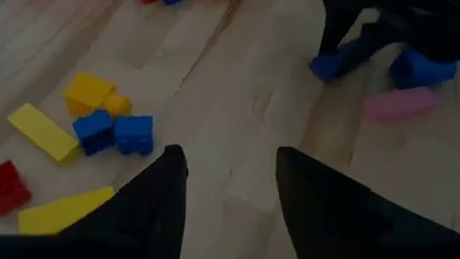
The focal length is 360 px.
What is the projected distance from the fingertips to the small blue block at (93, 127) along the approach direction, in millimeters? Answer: Estimated 182 millimeters.
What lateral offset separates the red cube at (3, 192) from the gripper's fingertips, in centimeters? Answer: That's 16.8 centimeters to the left.
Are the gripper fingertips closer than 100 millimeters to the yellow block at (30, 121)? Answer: nope
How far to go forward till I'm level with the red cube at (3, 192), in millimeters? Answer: Close to 141 millimeters.
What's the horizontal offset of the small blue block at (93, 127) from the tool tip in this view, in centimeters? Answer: About 10.4 centimeters to the left.
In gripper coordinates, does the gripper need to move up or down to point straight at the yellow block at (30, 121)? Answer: You'd move down.
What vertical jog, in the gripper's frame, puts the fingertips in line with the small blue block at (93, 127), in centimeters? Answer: The gripper should go 6.9 centimeters down.
